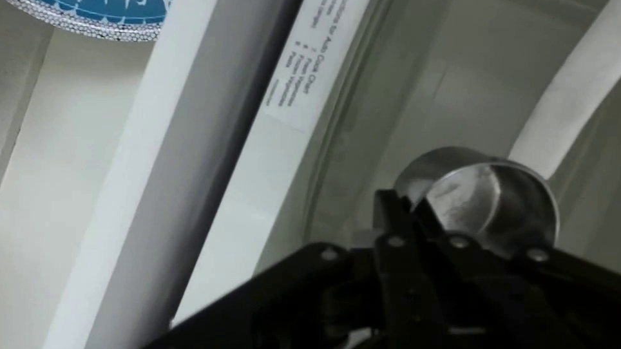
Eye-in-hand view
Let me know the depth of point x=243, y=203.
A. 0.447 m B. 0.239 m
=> B. 0.239 m
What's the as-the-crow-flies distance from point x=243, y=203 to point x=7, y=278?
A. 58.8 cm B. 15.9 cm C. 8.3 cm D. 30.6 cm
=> A. 58.8 cm
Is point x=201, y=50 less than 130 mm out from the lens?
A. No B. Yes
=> A. No
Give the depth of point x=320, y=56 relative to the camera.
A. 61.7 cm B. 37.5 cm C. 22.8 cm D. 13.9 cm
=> C. 22.8 cm
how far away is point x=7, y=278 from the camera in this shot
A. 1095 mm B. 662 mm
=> B. 662 mm
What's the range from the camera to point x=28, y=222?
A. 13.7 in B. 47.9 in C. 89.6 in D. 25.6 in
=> D. 25.6 in
